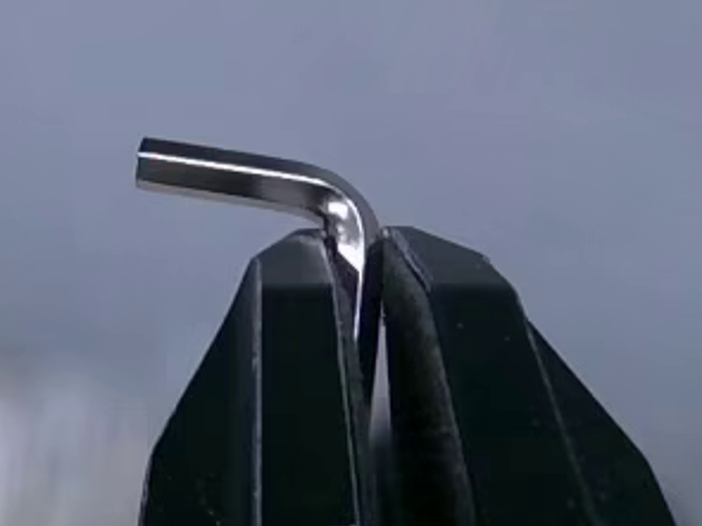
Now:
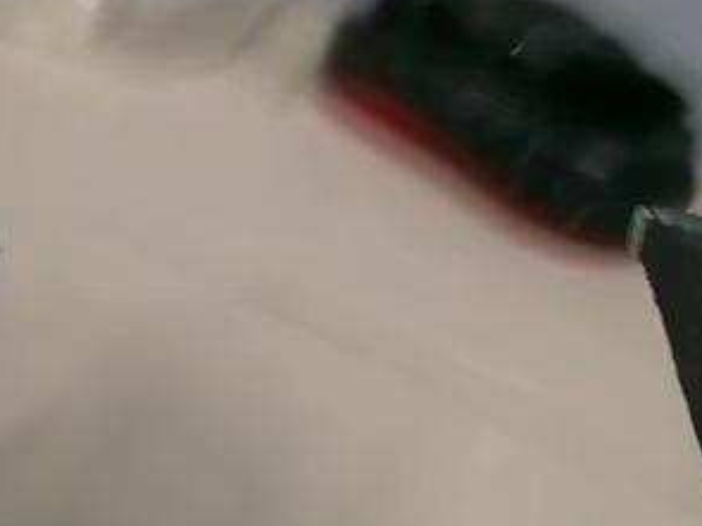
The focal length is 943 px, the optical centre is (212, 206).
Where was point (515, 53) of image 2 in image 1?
hidden
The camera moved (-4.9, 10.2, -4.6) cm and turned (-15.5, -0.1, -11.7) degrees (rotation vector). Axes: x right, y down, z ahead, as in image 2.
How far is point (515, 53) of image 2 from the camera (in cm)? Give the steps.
Same point in image 1: hidden, so can't triangulate
Depth ≈ 47.4 cm
